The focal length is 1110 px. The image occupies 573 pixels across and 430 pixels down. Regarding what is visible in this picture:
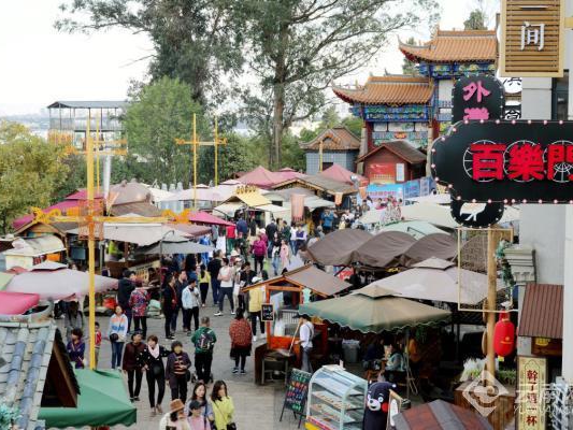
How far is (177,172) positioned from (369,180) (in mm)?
9000

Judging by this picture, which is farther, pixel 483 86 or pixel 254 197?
pixel 254 197

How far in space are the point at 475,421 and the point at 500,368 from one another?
5403mm

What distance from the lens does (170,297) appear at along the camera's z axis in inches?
821

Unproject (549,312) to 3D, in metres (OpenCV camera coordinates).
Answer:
(3.24, 1.20, 13.65)

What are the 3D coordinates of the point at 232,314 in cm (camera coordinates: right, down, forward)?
(-115, 214, 2379)

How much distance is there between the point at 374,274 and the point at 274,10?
37.1 meters

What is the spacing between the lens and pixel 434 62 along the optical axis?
164ft

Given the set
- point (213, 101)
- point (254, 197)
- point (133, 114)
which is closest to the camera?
point (254, 197)

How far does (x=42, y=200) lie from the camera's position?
35.1 meters

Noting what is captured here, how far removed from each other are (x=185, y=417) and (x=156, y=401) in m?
4.36

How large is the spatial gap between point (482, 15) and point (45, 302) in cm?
5227

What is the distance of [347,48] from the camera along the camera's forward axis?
6162cm

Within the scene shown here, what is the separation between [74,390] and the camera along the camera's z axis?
9322 mm

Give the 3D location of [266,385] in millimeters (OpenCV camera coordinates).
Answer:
(-330, 2756, 17920)

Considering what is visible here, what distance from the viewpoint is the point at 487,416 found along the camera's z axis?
1404 centimetres

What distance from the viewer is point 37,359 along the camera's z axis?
26.5ft

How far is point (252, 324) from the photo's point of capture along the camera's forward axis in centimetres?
2142

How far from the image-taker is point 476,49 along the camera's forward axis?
49196 mm

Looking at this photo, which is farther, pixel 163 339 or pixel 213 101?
pixel 213 101

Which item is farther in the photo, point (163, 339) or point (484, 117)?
point (163, 339)

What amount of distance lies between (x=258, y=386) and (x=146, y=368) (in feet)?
7.93

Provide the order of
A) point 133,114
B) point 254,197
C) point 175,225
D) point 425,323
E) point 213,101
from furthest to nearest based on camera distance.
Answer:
point 213,101
point 133,114
point 254,197
point 175,225
point 425,323
